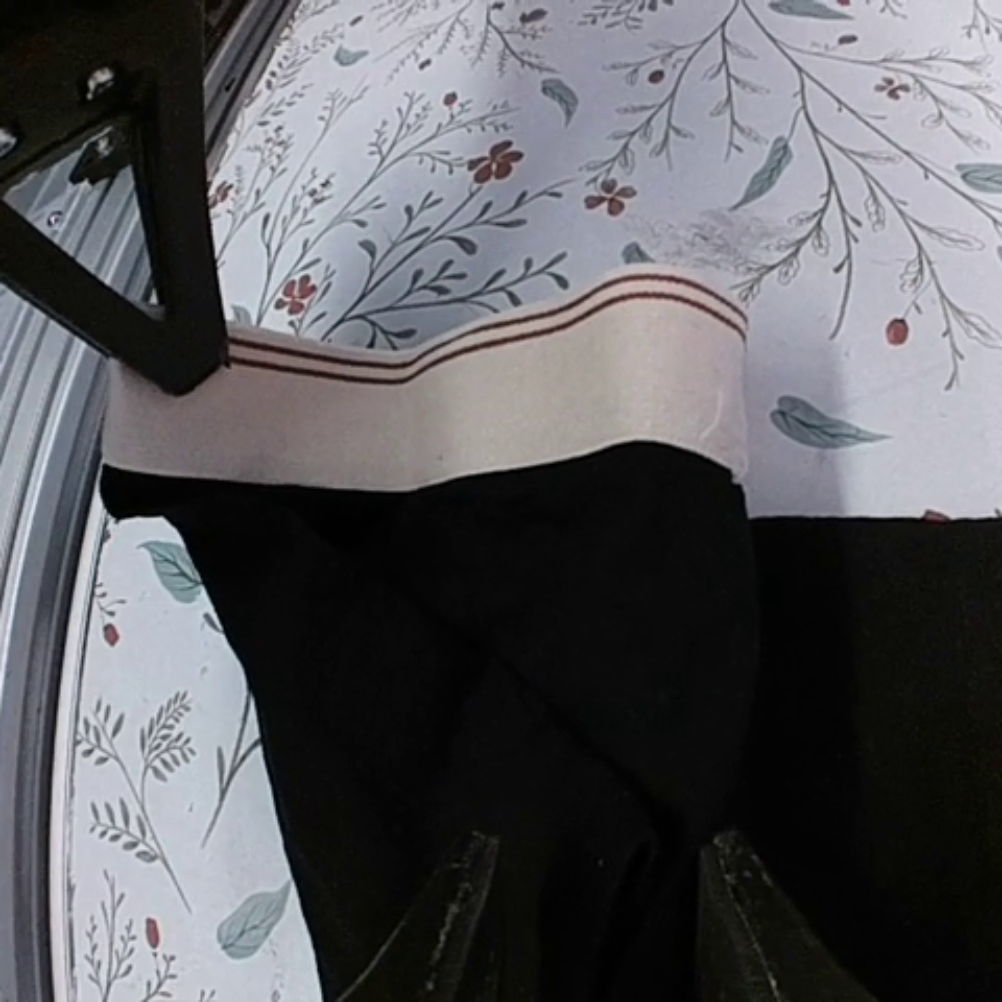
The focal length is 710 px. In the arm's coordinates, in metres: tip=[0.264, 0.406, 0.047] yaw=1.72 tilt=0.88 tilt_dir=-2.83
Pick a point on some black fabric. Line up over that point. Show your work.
Black fabric: pixel (516, 656)
Where the gripper would land: (624, 847)
Offset right in the image ~ -0.021 m
Offset up in the image ~ 0.036 m
Image right, in the arm's axes = (cos(yaw), sin(yaw)) = (cos(1.72), sin(1.72)) = (-0.149, 0.989)
Image up, in the arm's axes = (-sin(yaw), cos(yaw)) = (-0.989, -0.149)
Move = offset right * image right + offset up * image up = -0.021 * (-0.149, 0.989) + 0.036 * (-0.989, -0.149) = (-0.032, -0.026) m
Target = tip + move = (0.264, 0.406) + (-0.032, -0.026) = (0.232, 0.380) m
Length of the move = sqrt((-0.032)**2 + (-0.026)**2) = 0.041 m
Lined up before the move (within 0.02 m)? 0.041 >= 0.02, so no
